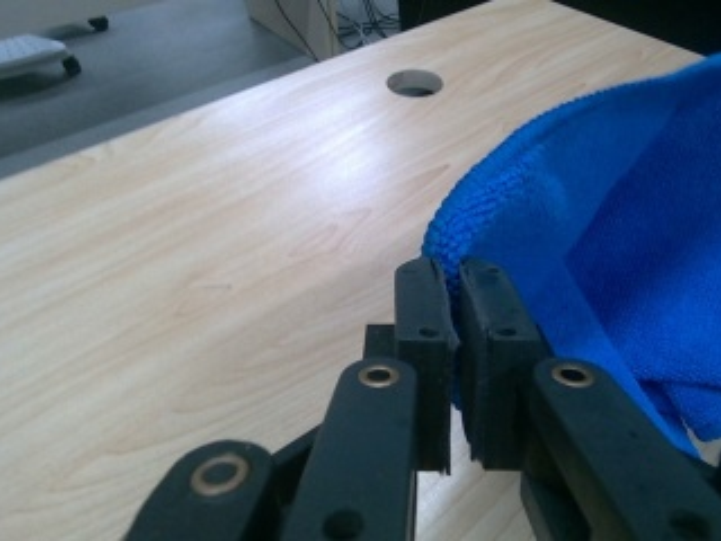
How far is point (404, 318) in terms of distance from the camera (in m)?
0.084

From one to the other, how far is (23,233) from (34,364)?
0.342ft

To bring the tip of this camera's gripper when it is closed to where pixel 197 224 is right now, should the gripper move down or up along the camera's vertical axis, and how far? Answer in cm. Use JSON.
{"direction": "up", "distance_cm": 3.6}

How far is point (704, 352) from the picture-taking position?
19.9 cm

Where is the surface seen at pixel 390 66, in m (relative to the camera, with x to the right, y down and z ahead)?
(0.028, -0.187, 0.446)

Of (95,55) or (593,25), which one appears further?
(95,55)

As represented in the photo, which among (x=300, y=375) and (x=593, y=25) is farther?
(x=593, y=25)

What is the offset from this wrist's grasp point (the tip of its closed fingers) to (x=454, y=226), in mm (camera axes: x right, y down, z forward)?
(5, -18, 7)

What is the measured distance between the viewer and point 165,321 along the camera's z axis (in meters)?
0.265

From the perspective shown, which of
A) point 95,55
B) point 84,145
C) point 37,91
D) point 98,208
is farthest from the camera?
point 95,55

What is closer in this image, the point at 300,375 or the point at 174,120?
the point at 300,375

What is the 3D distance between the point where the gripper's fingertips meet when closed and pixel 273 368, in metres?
0.149

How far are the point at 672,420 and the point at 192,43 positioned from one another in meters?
1.990

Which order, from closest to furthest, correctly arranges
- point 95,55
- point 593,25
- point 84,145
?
point 593,25
point 84,145
point 95,55

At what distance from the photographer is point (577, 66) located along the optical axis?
437 millimetres

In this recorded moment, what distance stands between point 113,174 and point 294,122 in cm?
13.4

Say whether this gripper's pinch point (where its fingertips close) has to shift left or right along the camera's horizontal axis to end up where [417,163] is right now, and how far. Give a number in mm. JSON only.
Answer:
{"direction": "right", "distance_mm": 23}

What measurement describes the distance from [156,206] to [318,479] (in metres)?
0.309

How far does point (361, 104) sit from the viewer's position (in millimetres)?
402

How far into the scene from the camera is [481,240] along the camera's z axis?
0.122 m

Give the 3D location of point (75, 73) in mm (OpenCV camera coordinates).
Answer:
(-934, -650, 1674)

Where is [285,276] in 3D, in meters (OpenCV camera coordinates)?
(-0.042, 0.003, 0.282)

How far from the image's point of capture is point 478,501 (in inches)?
7.70

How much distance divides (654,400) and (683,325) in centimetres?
3.5

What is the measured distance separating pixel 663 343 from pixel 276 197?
0.239m

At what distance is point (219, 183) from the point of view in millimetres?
340

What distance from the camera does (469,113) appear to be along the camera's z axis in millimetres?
388
